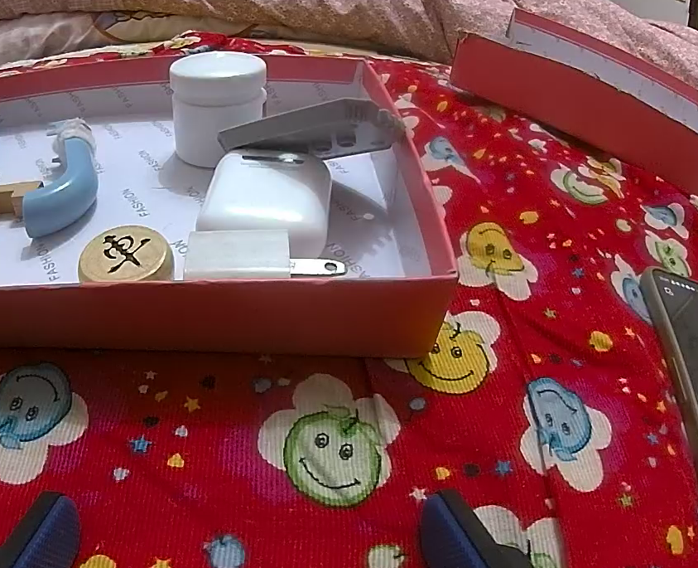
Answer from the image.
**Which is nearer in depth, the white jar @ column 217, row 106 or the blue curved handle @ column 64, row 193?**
The blue curved handle

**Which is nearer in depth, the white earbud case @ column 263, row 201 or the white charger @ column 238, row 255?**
The white charger

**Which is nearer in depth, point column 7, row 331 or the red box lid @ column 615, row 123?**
Point column 7, row 331

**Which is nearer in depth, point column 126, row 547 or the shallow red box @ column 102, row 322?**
Point column 126, row 547

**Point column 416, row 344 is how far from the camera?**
14.5 cm

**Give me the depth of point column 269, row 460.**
12.0 cm

